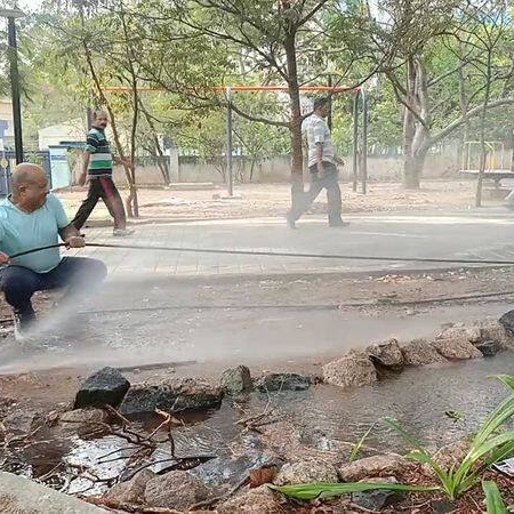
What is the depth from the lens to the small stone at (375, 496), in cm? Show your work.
Edges: (350, 498), (399, 498)
Real size parallel to the image plane ~ 15.6 cm
Size in the image = 399 - 350 = 49 px
Focal length ~ 700 px
Distance = focal length * real size / size in the image = 700 * 15.6 / 49 = 222.9 cm
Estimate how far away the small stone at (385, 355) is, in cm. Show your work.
Edges: (369, 356), (399, 346)
Real size parallel to the image plane ~ 19.8 cm
Size in the image = sqrt((399 - 369)**2 + (356 - 346)**2) = 32 px
Distance = focal length * real size / size in the image = 700 * 19.8 / 32 = 433.1 cm
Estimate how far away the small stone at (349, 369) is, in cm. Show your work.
Edges: (321, 376), (377, 371)
Real size parallel to the image plane ~ 32.5 cm
Size in the image = sqrt((377 - 321)**2 + (376 - 371)**2) = 56 px
Distance = focal length * real size / size in the image = 700 * 32.5 / 56 = 406.2 cm
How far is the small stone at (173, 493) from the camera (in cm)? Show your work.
Edges: (146, 485), (210, 493)
Real size parallel to the image plane ~ 23.0 cm
Size in the image = sqrt((210 - 146)**2 + (493 - 485)**2) = 64 px
Distance = focal length * real size / size in the image = 700 * 23.0 / 64 = 251.6 cm
